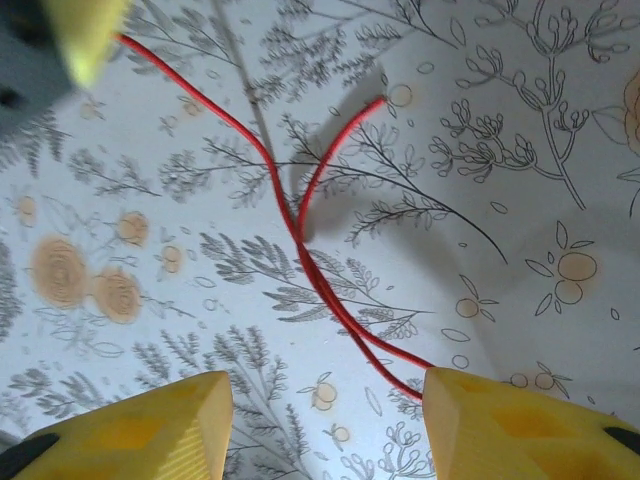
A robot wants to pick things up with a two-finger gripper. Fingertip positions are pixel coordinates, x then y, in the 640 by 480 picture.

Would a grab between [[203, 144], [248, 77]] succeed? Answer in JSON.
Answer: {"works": true}

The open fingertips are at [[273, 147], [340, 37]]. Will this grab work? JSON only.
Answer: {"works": false, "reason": "misses"}

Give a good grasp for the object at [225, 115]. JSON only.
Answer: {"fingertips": [[219, 145], [256, 97]]}

